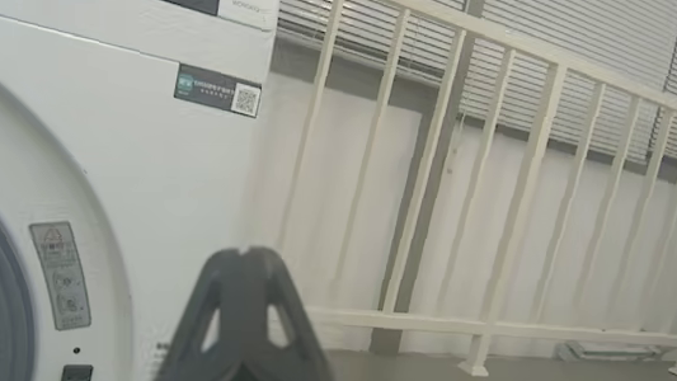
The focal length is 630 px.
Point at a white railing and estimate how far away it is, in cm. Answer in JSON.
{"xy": [659, 271], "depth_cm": 168.5}
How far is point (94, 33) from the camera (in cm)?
39.2
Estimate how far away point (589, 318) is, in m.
1.618
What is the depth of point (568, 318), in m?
1.587
